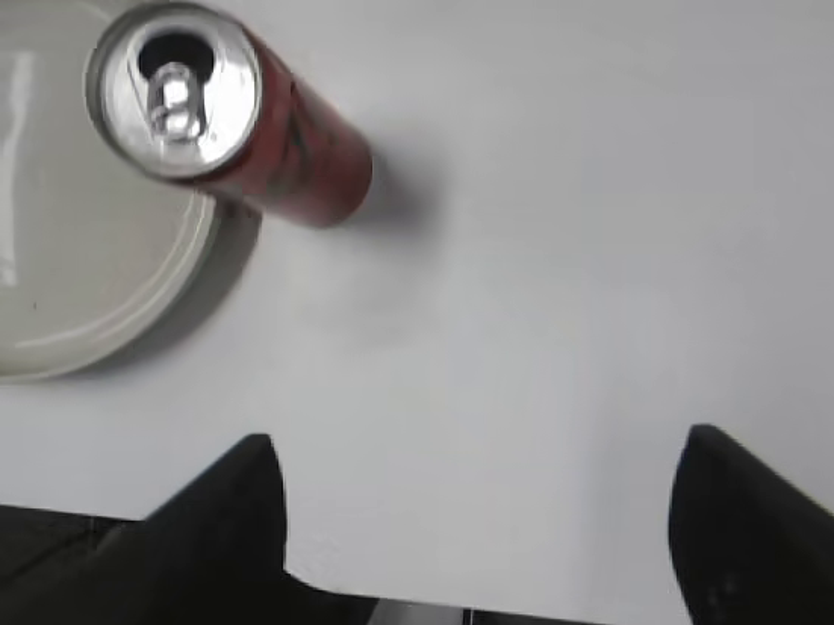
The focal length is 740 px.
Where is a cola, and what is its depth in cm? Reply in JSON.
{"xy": [244, 127], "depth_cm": 22.2}
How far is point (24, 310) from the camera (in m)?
0.367
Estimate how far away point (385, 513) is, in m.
0.366
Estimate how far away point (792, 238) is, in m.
0.347
